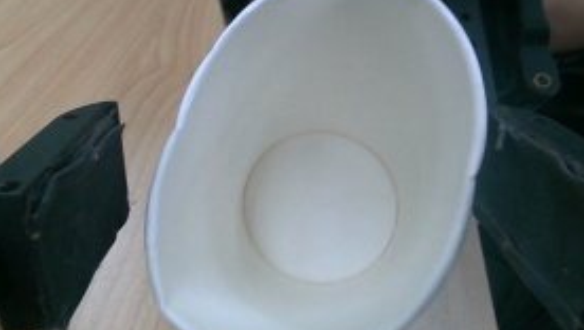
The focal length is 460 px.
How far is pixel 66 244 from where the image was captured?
0.078 meters

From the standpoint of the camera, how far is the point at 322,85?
0.123m

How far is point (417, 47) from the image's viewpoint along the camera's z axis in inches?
4.07

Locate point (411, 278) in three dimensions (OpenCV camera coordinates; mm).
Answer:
(27, 25, 107)

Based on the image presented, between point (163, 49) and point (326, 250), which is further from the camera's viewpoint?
point (163, 49)

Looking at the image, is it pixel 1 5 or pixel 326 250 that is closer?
pixel 326 250

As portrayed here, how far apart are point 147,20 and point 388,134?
0.971ft

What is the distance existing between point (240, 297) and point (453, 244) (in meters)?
0.053

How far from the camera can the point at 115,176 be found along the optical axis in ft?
0.316

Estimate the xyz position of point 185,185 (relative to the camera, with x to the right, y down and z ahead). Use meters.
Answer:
(-0.027, 0.005, 0.117)

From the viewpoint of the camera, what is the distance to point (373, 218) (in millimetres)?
134

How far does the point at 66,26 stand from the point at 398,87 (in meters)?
0.308

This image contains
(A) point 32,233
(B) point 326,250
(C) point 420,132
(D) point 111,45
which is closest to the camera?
(A) point 32,233

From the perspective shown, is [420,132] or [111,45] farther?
[111,45]

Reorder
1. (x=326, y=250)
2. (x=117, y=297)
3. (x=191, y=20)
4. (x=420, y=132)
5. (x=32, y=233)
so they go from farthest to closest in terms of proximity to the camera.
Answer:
(x=191, y=20) → (x=117, y=297) → (x=326, y=250) → (x=420, y=132) → (x=32, y=233)

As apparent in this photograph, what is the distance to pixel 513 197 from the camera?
9.0 cm

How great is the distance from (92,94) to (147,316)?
156 mm

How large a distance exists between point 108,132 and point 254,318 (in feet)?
0.181

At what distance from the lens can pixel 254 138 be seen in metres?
0.134

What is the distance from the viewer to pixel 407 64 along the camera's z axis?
0.352 feet

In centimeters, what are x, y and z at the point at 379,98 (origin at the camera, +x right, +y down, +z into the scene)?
(2.2, -1.7, 11.8)

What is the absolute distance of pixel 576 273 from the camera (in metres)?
0.076
